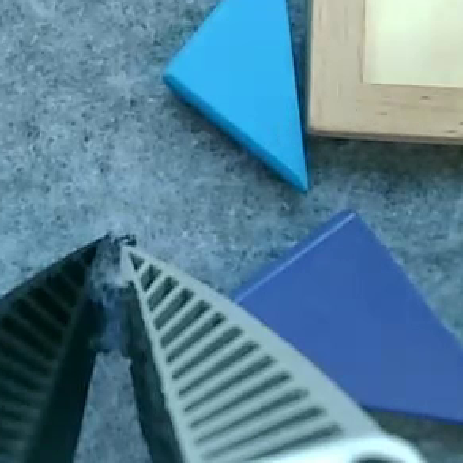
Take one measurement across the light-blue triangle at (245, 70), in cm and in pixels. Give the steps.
True size ≈ 2.3 cm
Endpoints: (164, 79), (293, 65)
Apparent size = √((293 - 164)² + (79 - 65)²) = 130 px
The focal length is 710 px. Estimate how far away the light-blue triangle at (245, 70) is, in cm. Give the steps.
Distance from the camera = focal length × true size / apparent size = 710 × 2.3 / 130 = 12.6 cm
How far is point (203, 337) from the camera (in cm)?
9.7
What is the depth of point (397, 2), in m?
0.133
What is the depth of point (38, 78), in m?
0.139
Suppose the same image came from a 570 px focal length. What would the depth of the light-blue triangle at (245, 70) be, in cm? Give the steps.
Distance from the camera = focal length × true size / apparent size = 570 × 2.3 / 130 = 10.1 cm
